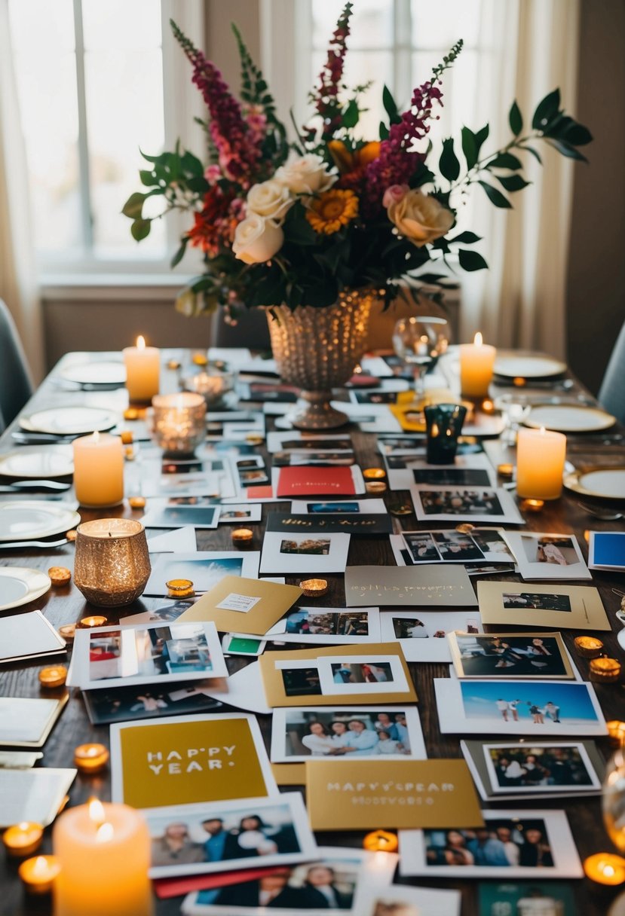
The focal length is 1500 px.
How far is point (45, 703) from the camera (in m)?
1.624
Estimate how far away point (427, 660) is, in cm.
171.7
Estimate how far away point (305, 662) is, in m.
1.704
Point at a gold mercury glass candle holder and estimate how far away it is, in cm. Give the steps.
Pixel: (111, 562)
Edges: (110, 606), (113, 518)
Apparent size = √((113 − 110)² + (606 − 518)²) = 88 px
Actual size ≈ 10.7 cm
Depth = focal length × actual size ÷ apparent size = 1500 × 10.7 ÷ 88 = 182.4 cm
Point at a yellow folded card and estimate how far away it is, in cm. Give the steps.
Pixel: (391, 794)
Edges: (307, 794), (476, 796)
Apparent size = √((476 − 307)² + (796 − 794)²) = 169 px
Actual size ≈ 16.6 cm
Depth = focal length × actual size ÷ apparent size = 1500 × 16.6 ÷ 169 = 147.3 cm
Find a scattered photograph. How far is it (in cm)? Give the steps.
Pixel: (495, 847)
Edges: (402, 853), (574, 844)
Apparent size = √((574 − 402)² + (853 − 844)²) = 172 px
Actual size ≈ 16.3 cm
Depth = focal length × actual size ÷ apparent size = 1500 × 16.3 ÷ 172 = 142.2 cm
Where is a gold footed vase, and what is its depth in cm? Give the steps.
Pixel: (320, 352)
Edges: (303, 428), (342, 292)
Apparent size = √((342 − 303)² + (428 − 292)²) = 141 px
Actual size ≈ 24.1 cm
Depth = focal length × actual size ÷ apparent size = 1500 × 24.1 ÷ 141 = 256.4 cm
